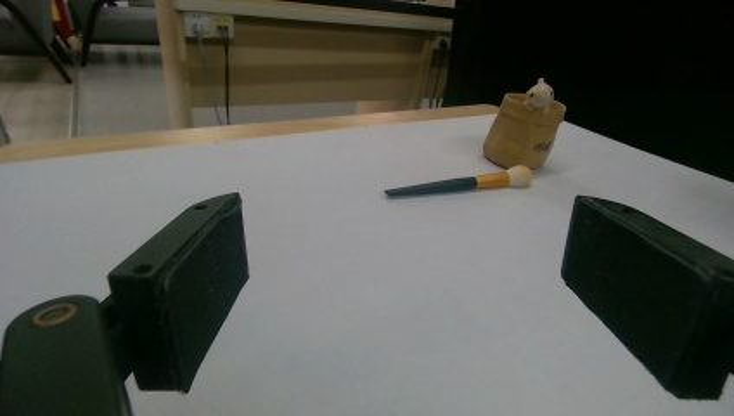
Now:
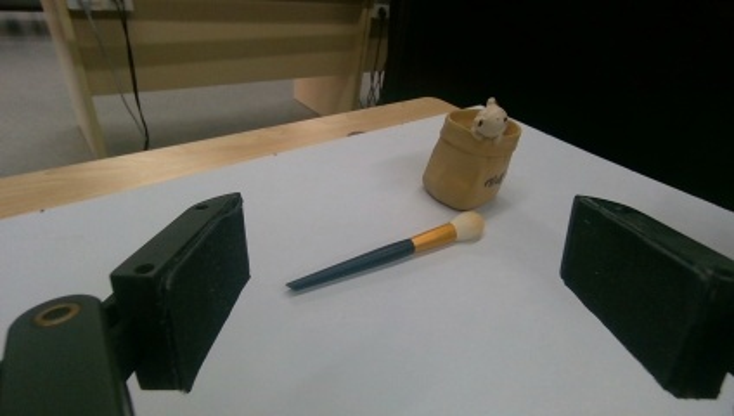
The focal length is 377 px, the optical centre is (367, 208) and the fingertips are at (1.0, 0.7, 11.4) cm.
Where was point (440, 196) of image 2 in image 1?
[497, 159]
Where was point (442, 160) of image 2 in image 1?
[499, 129]
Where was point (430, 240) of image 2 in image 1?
[489, 180]
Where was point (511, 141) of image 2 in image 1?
[557, 114]
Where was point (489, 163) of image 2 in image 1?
[537, 130]
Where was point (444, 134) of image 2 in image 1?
[502, 108]
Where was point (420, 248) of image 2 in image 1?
[481, 184]
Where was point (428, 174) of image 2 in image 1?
[488, 141]
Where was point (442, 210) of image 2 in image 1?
[499, 169]
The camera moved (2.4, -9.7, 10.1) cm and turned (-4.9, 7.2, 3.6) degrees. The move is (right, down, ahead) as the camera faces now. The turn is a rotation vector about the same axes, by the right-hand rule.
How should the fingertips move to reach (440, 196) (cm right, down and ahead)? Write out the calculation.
Match in image 1: (497, 159)
Lens distortion: small
Corrected for the turn = (497, 159) rotated by (4.9, -7.2, -3.6) degrees = (443, 121)
Shift in y = 121 - 196 = -75 px
Pixels from centre = 121 - 208 = -87 px
Depth = (focal length * move down - pixels from centre * move ahead) / shift = (377 * (-9.7) - (-87) * 10.1) / (-75) = (-3656.9 - (-878.7)) / (-75) = -2778.2 / (-75) = 37.0 cm
Right of the camera = (x - centre x) * depth / focal length = (440 - 367) * 37.0 / 377 = 7.2 cm
Down from the camera = (y - centre y) * depth / focal length = (196 - 208) * 37.0 / 377 = -1.2 cm
Offset = (right, down, depth) - fingertips = (7.2, -1.2, 37.0) - (1.0, 0.7, 11.4) = (6.2, -1.9, 25.6) cm
Between the fingers? no
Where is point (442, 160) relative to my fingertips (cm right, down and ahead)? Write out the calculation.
Match in image 1: (499, 129)
Lens distortion: small
Corrected for the turn = (499, 129) rotated by (4.9, -7.2, -3.6) degrees = (444, 91)
Shift in y = 91 - 160 = -69 px
Pixels from centre = 91 - 208 = -117 px
Depth = (focal length * move down - pixels from centre * move ahead) / shift = (377 * (-9.7) - (-117) * 10.1) / (-69) = (-3656.9 - (-1181.7)) / (-69) = -2475.2 / (-69) = 35.9 cm
Right of the camera = (x - centre x) * depth / focal length = (442 - 367) * 35.9 / 377 = 7.1 cm
Down from the camera = (y - centre y) * depth / focal length = (160 - 208) * 35.9 / 377 = -4.6 cm
Offset = (right, down, depth) - fingertips = (7.1, -4.6, 35.9) - (1.0, 0.7, 11.4) = (6.1, -5.3, 24.5) cm
Between the fingers? no
